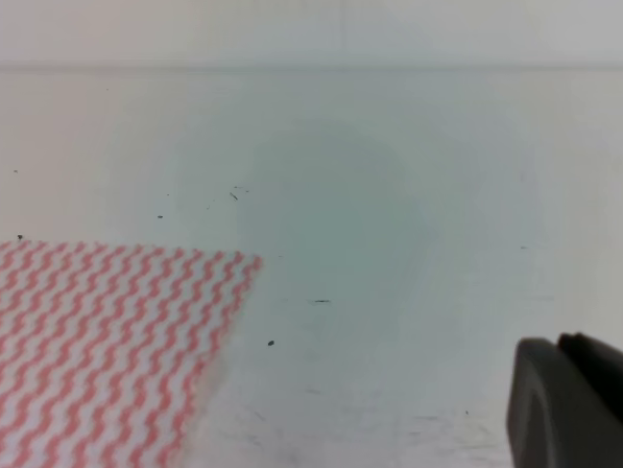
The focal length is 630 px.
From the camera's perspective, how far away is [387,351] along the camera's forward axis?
33.4 centimetres

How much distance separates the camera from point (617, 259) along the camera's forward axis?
395 millimetres

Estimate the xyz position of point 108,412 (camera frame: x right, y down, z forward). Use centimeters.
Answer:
(-9.8, 8.6, 30.6)

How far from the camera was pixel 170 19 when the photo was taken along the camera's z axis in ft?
2.373

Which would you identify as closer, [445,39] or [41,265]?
[41,265]

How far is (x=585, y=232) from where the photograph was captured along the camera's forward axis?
42.1cm

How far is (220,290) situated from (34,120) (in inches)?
14.00

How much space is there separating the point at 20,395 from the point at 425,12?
0.547 meters

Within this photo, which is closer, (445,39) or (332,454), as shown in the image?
(332,454)

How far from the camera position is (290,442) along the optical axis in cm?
28.7

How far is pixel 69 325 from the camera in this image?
1.185ft

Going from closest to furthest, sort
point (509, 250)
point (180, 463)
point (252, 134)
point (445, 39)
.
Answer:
point (180, 463), point (509, 250), point (252, 134), point (445, 39)

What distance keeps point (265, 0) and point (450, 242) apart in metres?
0.405

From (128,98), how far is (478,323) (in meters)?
0.463

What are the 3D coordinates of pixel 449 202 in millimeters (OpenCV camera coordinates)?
(100, -23, 462)

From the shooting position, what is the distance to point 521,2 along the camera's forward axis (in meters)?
0.660

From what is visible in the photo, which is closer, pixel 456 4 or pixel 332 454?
pixel 332 454

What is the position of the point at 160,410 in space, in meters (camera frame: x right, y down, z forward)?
(-0.073, 0.085, 0.306)

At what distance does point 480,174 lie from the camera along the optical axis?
49.4 centimetres

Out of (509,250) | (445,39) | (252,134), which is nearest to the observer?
(509,250)

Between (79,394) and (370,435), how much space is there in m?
0.146

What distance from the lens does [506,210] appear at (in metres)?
0.448

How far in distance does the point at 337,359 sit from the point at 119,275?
0.513 ft
